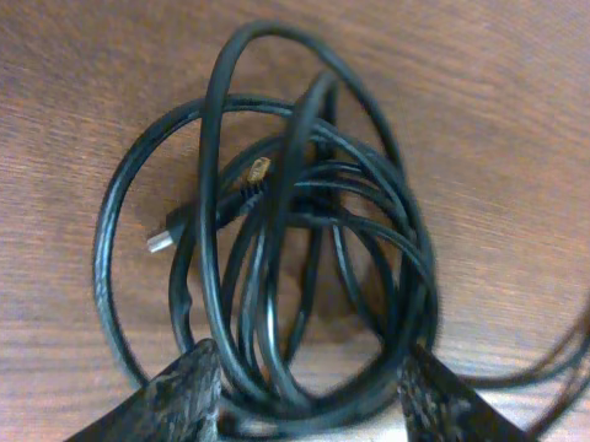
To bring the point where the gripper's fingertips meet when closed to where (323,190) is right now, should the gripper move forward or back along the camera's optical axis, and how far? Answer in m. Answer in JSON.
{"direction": "forward", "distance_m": 0.083}

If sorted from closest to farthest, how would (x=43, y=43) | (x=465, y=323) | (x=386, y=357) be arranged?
1. (x=43, y=43)
2. (x=386, y=357)
3. (x=465, y=323)

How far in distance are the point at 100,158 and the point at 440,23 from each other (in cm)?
17.7

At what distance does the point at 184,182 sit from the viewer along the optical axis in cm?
17.3

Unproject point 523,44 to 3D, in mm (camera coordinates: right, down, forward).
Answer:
(131, -102, 220)

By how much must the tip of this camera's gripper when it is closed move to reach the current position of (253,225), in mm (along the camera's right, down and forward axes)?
(-21, -32, 62)

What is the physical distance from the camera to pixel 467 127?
21.3 centimetres

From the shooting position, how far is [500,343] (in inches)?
9.07

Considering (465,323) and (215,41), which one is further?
(465,323)

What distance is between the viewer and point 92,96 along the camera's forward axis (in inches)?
6.33

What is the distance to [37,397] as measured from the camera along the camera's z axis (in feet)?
0.533

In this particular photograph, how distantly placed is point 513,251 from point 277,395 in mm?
167

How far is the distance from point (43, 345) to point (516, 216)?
0.245m

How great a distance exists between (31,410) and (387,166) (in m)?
0.176

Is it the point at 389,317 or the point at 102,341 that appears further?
the point at 389,317

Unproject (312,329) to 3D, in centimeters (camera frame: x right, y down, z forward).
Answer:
(0.9, 5.3, 19.5)

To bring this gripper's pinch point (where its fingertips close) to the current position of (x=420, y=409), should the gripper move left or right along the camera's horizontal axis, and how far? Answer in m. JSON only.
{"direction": "right", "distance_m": 0.020}

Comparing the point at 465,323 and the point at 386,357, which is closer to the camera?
the point at 386,357

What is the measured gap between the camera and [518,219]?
0.228 metres

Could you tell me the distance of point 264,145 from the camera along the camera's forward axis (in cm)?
17.0

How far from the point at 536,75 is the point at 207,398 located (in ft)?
0.809

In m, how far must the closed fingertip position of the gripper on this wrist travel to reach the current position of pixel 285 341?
0.099

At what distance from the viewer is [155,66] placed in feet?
0.546

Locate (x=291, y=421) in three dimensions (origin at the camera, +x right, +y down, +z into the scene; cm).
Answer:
(-0.1, 7.3, 14.4)

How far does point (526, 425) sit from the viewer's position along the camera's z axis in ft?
0.792

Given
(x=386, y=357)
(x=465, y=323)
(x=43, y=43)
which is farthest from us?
(x=465, y=323)

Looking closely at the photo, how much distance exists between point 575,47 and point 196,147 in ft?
0.768
